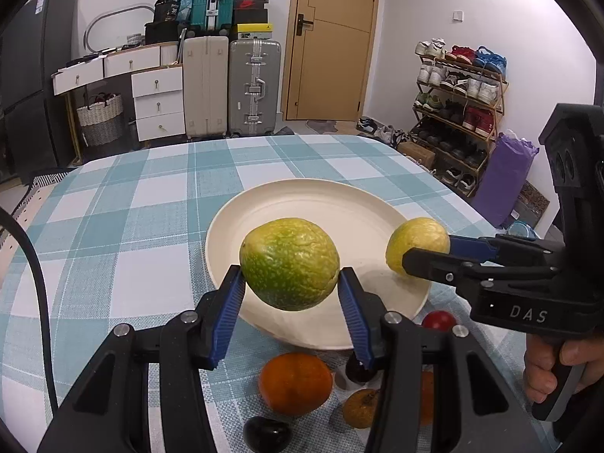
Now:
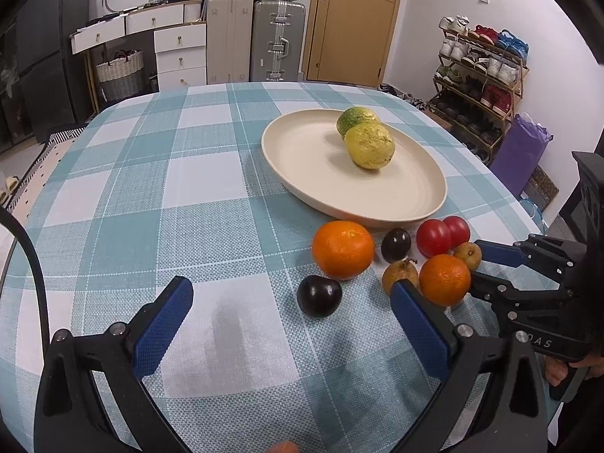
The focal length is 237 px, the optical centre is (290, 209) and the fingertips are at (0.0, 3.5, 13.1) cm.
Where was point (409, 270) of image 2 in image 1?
[370, 406]
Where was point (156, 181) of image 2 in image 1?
[104, 284]
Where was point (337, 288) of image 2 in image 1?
[285, 430]
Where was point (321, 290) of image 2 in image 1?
[267, 434]
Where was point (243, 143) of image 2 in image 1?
[194, 231]
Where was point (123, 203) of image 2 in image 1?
[74, 305]
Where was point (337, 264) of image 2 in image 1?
[286, 404]
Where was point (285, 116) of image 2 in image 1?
[239, 196]
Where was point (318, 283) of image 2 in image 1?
[265, 426]
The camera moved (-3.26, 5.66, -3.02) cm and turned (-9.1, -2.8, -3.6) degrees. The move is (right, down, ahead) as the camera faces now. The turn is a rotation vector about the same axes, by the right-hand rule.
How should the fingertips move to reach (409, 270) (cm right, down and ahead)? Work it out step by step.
Same point in image 1: (370, 406)
Lens distortion: too large to triangulate
Estimated depth ≈ 13.5 cm
Right of the camera ≈ 7.6 cm
Down from the camera ≈ 3.9 cm
Offset = (right, down, depth) - fingertips = (7.6, 3.9, 13.5) - (0.0, 3.5, 13.1) = (7.6, 0.4, 0.4) cm
Would the fingertips close on that exact spot? no
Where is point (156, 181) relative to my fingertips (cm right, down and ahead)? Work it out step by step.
Same point in image 1: (104, 284)
Lens distortion: too large to triangulate
Estimated depth ≈ 20.4 cm
Right of the camera ≈ -13.1 cm
Down from the camera ≈ -2.7 cm
Offset = (right, down, depth) - fingertips = (-13.1, -2.7, 20.4) - (0.0, 3.5, 13.1) = (-13.1, -6.2, 7.3) cm
Would the fingertips close on that exact spot? no
